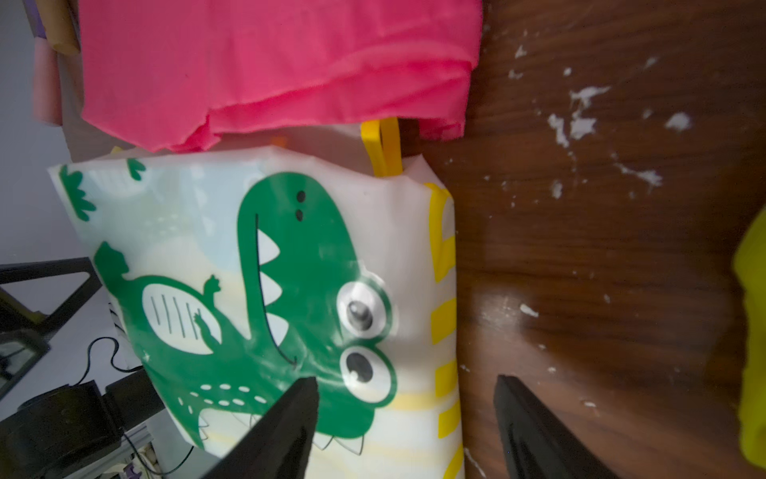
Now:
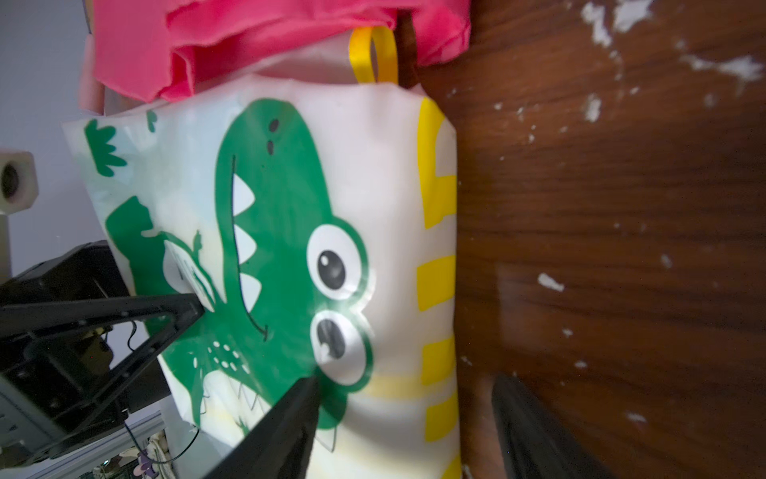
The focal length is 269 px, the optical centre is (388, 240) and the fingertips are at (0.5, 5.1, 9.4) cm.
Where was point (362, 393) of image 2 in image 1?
[387, 408]
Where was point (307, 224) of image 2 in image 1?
[337, 278]
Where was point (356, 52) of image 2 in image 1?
[367, 132]
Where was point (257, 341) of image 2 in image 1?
[285, 370]
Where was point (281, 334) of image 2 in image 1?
[310, 364]
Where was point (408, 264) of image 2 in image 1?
[424, 310]
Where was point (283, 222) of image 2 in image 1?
[311, 274]
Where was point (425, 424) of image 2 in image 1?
[438, 425]
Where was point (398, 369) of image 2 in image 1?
[416, 387]
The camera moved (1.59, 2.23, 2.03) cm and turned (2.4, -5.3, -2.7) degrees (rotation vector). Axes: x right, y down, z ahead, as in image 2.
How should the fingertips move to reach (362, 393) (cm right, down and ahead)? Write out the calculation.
In image 1: (387, 408)
Lens distortion: small
Corrected for the turn = (387, 408) rotated by (-2.4, 5.3, 2.7) degrees = (404, 425)
Disparity in x = 404 - 362 = 42 px
Pixels from centre = 404 - 388 = 16 px
Depth = (focal length * move right - pixels from centre * move ahead) / disparity = (269 * 1.59 - 16 * 2.03) / 42 = (427.71 - 32.48) / 42 = 395.23 / 42 = 9.4 cm
Right of the camera ~ -0.9 cm
Down from the camera ~ 5.0 cm
Offset = (right, down, depth) - fingertips = (-0.9, 5.0, 9.4) - (0.5, 5.1, 9.4) = (-1.4, -0.1, 0.0) cm
Would the fingertips close on that exact spot? yes
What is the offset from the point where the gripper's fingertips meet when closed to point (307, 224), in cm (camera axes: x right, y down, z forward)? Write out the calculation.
In image 1: (337, 278)
Lens distortion: small
Corrected for the turn = (337, 278) rotated by (-2.4, 5.3, 2.7) degrees = (360, 287)
Disparity in y = 287 - 224 = 63 px
Pixels from centre = 287 - 240 = 47 px
Depth = (focal length * move down - pixels from centre * move ahead) / disparity = (269 * 2.23 - 47 * 2.03) / 63 = (599.87 - 95.41) / 63 = 504.46 / 63 = 8.0 cm
Right of the camera = (x - centre x) * depth / focal length = (307 - 388) * 8.0 / 269 = -2.4 cm
Down from the camera = (y - centre y) * depth / focal length = (224 - 240) * 8.0 / 269 = -0.5 cm
Offset = (right, down, depth) - fingertips = (-2.4, -0.5, 8.0) - (0.5, 5.1, 9.4) = (-2.9, -5.6, -1.4) cm
Would the fingertips close on that exact spot? no
